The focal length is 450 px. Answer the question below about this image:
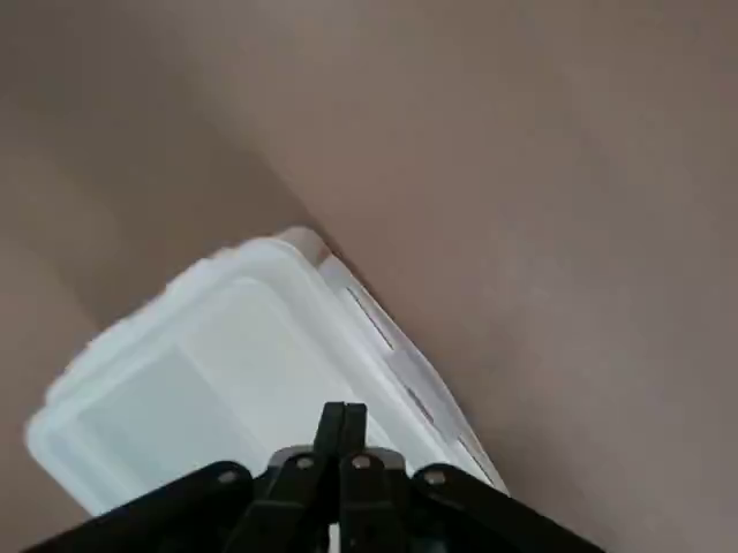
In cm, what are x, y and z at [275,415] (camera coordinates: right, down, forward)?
(-4.2, 5.9, 19.7)

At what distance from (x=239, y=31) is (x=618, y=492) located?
432 mm

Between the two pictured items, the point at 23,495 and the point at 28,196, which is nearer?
the point at 28,196

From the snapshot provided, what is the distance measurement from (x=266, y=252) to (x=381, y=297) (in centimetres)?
13.6

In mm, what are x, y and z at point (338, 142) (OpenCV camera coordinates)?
(-21, -90, 287)

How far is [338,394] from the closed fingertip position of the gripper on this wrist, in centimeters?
3.9

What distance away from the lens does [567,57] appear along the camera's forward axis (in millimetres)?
273

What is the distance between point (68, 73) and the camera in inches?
10.90

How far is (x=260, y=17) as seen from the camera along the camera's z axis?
26.8 centimetres

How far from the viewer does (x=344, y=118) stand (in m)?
0.28

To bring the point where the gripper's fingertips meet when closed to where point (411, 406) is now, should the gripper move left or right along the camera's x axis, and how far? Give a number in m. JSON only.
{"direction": "right", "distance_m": 0.027}

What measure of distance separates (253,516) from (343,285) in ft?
0.42

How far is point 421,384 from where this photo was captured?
0.22 metres

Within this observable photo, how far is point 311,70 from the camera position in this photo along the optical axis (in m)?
0.28

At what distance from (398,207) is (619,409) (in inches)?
8.91

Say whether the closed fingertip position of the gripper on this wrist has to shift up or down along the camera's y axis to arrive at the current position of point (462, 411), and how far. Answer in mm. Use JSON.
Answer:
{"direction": "down", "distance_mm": 46}

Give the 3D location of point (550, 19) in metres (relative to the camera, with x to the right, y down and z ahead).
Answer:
(0.108, -0.160, 0.267)

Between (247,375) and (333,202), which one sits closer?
(247,375)

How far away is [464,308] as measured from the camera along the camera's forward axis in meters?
0.31

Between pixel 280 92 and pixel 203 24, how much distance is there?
0.06 metres

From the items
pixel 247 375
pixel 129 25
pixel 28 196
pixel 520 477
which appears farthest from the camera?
pixel 520 477

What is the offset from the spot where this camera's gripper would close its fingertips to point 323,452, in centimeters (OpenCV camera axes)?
(-0.4, -0.6, -3.7)

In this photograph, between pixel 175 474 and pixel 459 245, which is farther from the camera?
pixel 459 245

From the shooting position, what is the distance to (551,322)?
31.7 centimetres

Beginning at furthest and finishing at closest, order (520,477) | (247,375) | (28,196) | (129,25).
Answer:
1. (520,477)
2. (28,196)
3. (129,25)
4. (247,375)

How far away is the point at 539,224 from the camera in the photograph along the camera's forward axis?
29.9cm

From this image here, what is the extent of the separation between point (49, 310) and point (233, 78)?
0.689ft
